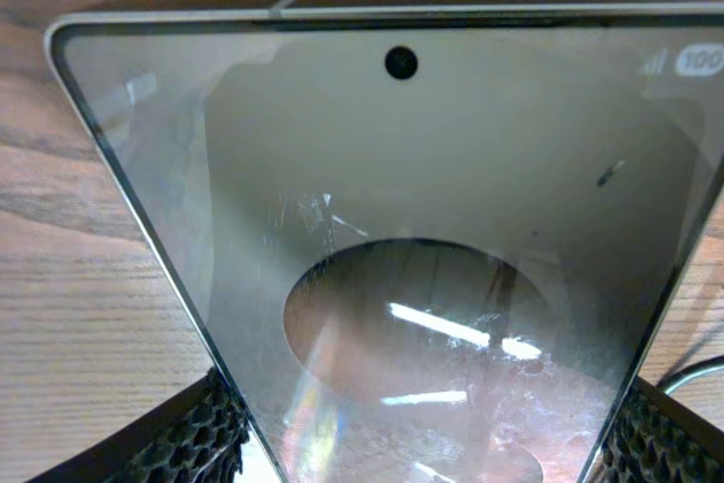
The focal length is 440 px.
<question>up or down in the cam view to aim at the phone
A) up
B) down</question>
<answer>A</answer>
